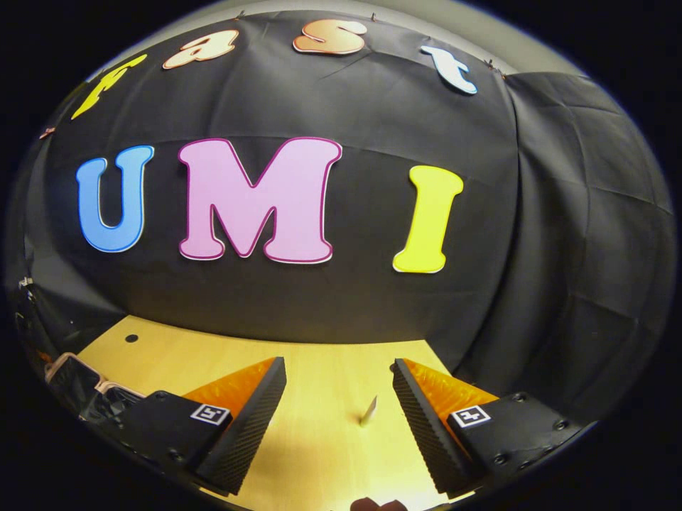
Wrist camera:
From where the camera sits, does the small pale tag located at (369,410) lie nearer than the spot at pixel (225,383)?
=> nope
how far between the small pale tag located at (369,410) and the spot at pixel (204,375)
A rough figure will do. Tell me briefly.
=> I get 16 in.
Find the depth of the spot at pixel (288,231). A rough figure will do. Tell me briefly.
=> It's roughly 18 in from the lens.
